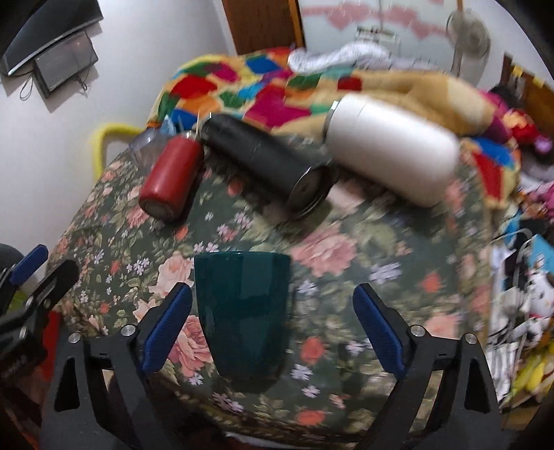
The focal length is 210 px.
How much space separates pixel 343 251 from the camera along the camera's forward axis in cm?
19.5

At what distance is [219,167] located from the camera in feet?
0.97

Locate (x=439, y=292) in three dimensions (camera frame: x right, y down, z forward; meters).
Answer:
(0.161, 0.060, 0.149)

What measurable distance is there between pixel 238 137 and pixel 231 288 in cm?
17.3

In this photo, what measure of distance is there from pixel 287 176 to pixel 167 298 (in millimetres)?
134

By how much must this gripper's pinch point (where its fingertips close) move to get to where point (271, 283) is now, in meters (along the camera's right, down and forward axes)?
(0.000, -0.004, -0.003)

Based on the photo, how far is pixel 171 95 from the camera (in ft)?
2.01

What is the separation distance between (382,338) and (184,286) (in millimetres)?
100

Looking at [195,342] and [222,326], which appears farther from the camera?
[195,342]

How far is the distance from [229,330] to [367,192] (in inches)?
7.83

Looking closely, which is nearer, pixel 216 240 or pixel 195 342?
pixel 195 342

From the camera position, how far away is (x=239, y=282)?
122 mm

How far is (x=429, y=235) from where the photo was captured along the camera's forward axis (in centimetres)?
17.9

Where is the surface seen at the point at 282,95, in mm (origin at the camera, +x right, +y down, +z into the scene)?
(38, -397, 545)

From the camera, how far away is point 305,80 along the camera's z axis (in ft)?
1.95

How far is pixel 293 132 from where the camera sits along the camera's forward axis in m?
0.43

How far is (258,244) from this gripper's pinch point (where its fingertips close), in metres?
0.09

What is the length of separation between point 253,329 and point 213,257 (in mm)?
51

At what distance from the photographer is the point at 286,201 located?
0.598ft

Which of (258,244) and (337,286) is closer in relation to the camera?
(337,286)

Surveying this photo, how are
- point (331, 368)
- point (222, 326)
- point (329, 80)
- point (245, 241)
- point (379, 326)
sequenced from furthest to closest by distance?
point (329, 80) → point (245, 241) → point (331, 368) → point (222, 326) → point (379, 326)

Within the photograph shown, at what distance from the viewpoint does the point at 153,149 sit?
10.66 inches

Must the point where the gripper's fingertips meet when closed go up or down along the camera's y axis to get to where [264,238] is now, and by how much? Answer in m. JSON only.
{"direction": "up", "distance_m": 0.027}

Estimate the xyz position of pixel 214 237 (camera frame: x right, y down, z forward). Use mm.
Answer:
(-63, 10, 236)

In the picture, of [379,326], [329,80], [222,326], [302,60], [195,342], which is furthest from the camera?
[302,60]

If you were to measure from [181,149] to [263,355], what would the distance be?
25.4 cm

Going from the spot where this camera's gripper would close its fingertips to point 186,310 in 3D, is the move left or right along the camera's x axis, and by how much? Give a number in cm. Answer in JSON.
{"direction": "left", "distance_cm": 4.6}
